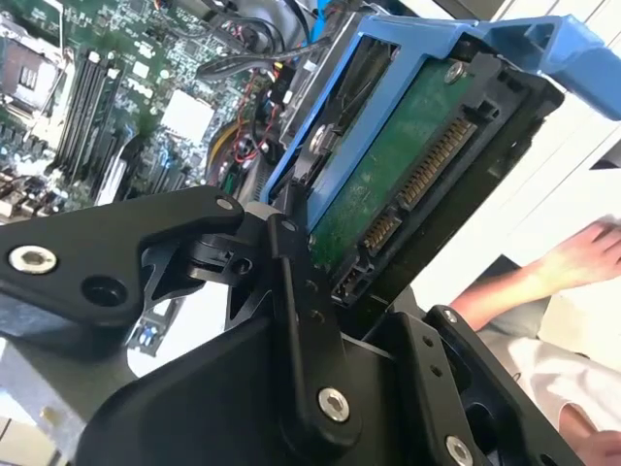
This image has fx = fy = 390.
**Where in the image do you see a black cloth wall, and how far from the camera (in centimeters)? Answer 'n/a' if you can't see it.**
n/a

**distance from camera to point (x=165, y=44)?**
around 38.0 centimetres

